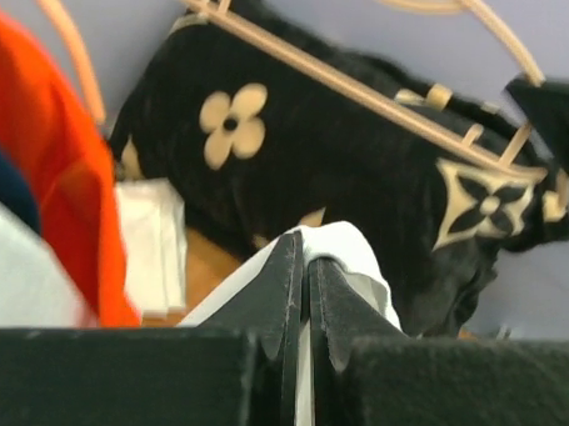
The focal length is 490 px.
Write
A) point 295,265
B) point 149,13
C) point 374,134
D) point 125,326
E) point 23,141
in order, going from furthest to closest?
1. point 149,13
2. point 374,134
3. point 125,326
4. point 23,141
5. point 295,265

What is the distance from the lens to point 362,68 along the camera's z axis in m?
0.664

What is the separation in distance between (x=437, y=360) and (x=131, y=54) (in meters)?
0.883

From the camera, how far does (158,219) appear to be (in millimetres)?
734

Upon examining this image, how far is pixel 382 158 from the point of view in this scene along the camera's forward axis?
1.902ft

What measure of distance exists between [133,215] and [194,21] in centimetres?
30.5

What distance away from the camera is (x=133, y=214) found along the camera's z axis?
729 millimetres

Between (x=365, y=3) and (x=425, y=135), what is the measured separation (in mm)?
300

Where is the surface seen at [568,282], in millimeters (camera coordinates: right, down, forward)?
(440, 109, 736)

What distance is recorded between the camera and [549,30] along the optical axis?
2.083 feet

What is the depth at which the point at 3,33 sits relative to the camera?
216 millimetres

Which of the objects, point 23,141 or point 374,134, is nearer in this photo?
point 23,141

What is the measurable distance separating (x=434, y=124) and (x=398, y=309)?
23.6cm

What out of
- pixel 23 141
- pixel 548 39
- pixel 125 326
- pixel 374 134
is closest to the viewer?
pixel 23 141

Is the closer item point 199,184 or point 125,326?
point 125,326

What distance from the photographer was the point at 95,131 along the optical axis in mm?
239

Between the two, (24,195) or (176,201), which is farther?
(176,201)

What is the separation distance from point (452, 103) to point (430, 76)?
0.097m

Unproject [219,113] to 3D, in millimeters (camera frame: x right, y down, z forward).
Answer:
(-87, -134, 656)

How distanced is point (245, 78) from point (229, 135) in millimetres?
83

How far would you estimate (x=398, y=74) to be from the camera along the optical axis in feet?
2.349

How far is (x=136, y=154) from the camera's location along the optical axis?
0.755m

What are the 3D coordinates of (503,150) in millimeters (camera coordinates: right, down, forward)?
(281, -80, 609)
